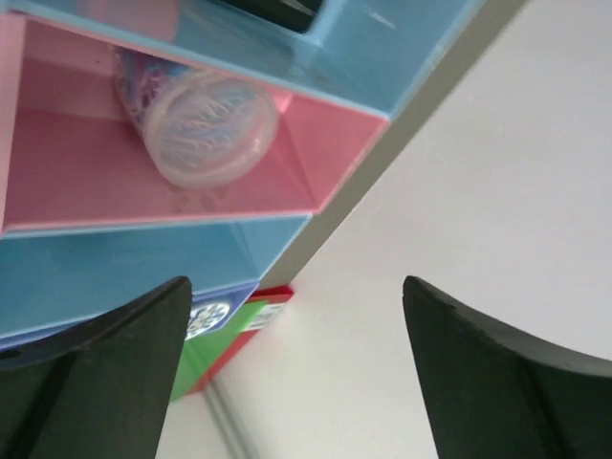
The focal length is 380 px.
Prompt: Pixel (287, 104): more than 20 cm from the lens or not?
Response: Yes

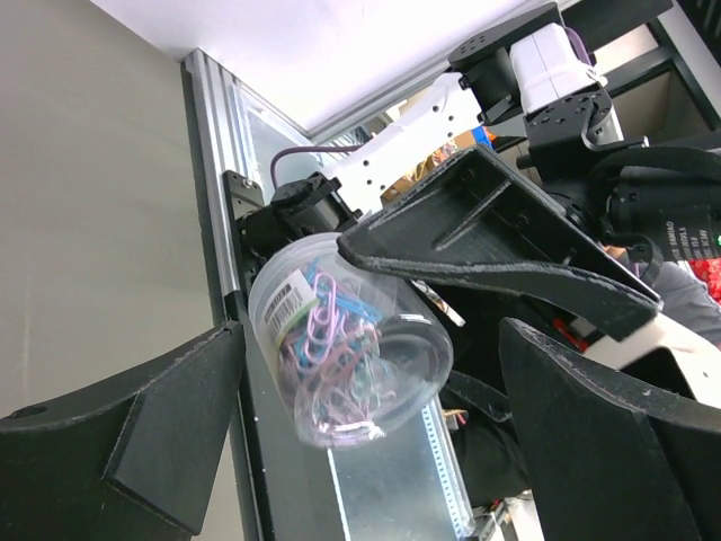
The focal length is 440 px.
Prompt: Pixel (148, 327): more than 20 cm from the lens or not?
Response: Yes

